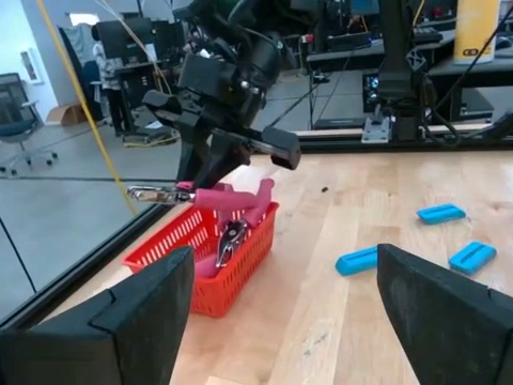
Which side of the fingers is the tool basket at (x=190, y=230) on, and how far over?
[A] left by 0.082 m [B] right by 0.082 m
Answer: A
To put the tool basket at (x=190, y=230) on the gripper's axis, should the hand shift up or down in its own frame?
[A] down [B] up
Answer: A
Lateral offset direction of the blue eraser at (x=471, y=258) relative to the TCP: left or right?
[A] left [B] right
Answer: B
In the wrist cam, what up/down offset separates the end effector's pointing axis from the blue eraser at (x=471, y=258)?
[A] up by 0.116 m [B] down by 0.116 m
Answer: B
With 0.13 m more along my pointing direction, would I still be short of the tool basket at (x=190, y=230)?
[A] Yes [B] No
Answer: A
